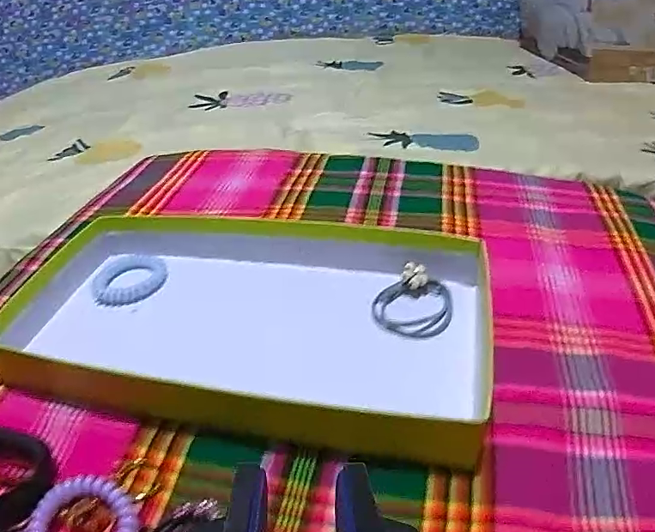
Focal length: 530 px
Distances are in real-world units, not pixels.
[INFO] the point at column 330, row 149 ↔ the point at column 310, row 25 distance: 88.5 cm
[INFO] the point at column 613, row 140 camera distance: 83.3 cm
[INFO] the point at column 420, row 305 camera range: 32.0 cm
